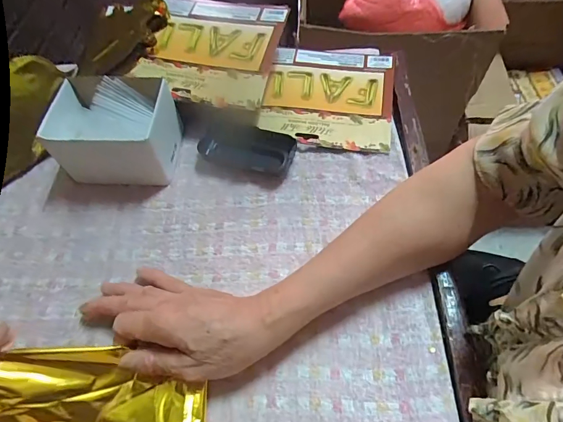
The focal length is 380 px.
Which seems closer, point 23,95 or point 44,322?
point 44,322

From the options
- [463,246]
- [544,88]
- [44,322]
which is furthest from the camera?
[544,88]

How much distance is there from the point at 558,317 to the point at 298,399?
20.2cm

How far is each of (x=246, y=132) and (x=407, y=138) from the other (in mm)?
188

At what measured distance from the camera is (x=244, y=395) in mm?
323

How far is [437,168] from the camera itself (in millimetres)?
324

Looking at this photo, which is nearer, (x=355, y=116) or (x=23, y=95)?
(x=355, y=116)

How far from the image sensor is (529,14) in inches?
42.12

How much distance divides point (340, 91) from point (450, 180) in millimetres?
222

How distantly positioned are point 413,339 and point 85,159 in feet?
1.215

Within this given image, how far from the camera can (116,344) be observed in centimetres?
32.3

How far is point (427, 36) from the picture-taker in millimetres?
844

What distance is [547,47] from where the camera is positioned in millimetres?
1174

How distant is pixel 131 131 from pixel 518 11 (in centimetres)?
115.9

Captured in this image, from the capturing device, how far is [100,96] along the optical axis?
423mm

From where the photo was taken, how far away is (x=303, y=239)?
0.393 metres

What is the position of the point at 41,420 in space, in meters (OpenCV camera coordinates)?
(-0.186, 0.163, 0.294)

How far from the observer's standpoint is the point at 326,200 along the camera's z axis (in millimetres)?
412

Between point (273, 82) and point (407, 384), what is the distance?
37.5 cm

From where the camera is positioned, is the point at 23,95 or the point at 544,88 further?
the point at 544,88

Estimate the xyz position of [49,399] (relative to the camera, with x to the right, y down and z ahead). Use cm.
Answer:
(-18.3, 14.9, 30.0)

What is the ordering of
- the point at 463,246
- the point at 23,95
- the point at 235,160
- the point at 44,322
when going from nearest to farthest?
1. the point at 463,246
2. the point at 44,322
3. the point at 235,160
4. the point at 23,95

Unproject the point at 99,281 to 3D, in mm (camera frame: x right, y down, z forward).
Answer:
(-185, 71, 384)
